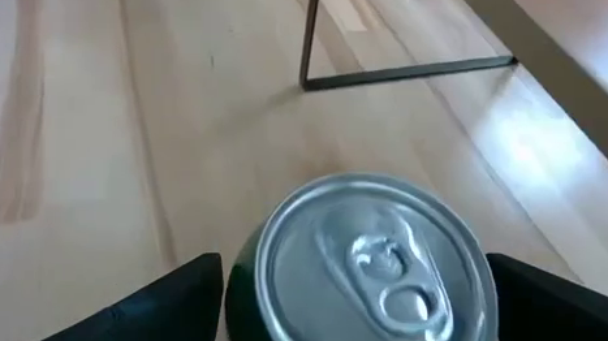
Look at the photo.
> How far is it from the fingertips to the green can? I need it in inches. Reply in plain English.
I'd put it at 1.0 in.
